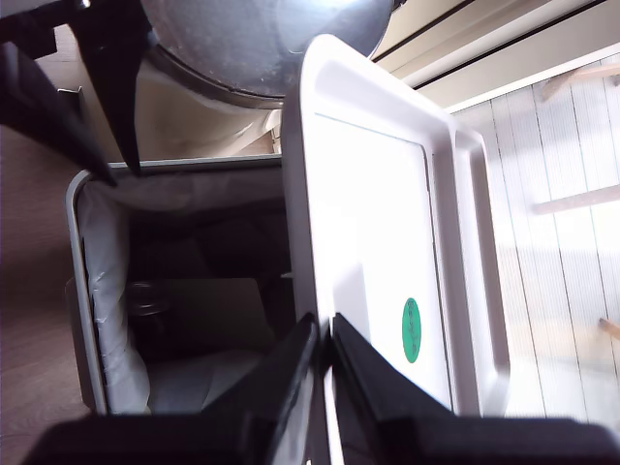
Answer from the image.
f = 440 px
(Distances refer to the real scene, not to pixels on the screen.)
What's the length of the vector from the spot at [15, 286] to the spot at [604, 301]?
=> ~38 in
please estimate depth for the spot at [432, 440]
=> ~2 in
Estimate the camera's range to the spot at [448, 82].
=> ~25 in
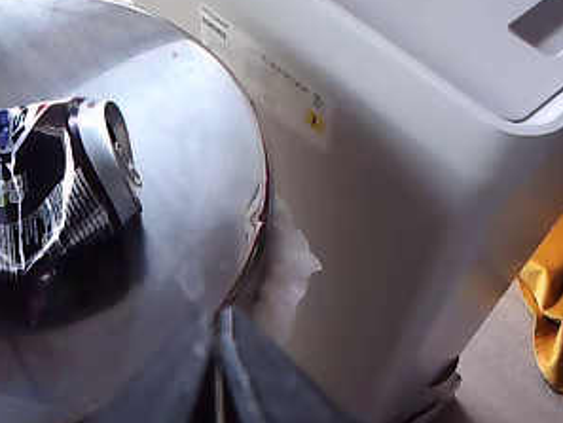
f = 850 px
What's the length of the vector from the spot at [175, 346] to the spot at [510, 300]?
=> ~43 in
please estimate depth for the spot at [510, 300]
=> ~46 in
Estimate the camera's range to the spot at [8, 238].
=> ~14 in
